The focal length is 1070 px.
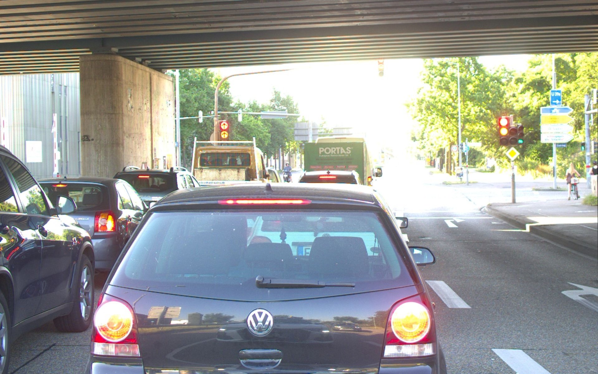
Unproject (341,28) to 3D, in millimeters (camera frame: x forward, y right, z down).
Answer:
(29515, 1231, -4260)

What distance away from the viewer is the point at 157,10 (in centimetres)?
2354

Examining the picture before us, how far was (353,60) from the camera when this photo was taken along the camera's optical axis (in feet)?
119

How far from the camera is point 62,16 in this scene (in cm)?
2419

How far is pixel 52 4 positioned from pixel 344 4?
626cm

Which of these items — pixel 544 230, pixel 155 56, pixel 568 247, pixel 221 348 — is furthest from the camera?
pixel 155 56

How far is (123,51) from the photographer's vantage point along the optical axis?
31.0 m

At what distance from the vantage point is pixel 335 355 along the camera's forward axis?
14.2ft

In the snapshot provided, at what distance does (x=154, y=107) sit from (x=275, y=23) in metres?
8.43

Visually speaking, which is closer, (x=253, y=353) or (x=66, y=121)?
(x=253, y=353)

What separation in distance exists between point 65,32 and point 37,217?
19604 mm

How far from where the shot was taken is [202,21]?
25.5m

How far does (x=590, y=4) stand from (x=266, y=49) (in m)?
11.7

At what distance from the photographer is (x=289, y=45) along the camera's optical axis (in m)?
31.8

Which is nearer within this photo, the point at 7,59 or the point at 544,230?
the point at 544,230

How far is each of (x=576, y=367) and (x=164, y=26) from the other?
19.7 metres

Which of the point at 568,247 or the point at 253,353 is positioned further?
the point at 568,247

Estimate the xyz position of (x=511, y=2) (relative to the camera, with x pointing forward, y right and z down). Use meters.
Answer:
(23.63, 4.75, -3.97)

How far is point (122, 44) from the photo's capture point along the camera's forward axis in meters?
31.0

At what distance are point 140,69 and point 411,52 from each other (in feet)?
28.2

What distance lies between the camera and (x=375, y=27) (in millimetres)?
29249

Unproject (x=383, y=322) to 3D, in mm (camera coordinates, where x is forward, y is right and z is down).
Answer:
(4339, 354, 563)

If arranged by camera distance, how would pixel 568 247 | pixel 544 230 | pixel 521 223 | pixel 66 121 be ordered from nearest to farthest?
pixel 568 247 → pixel 544 230 → pixel 521 223 → pixel 66 121
